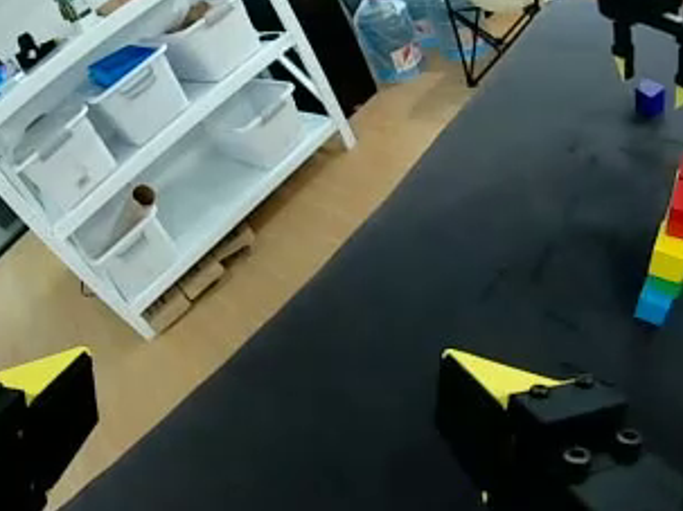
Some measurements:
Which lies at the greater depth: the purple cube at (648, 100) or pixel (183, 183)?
Pixel (183, 183) sits farther back.

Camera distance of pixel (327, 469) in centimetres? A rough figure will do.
I'd estimate 38 centimeters.

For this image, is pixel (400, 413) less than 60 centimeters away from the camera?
Yes

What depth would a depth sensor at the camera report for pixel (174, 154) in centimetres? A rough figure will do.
Maybe 191 centimeters.

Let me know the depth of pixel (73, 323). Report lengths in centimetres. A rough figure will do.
About 178 centimeters from the camera.

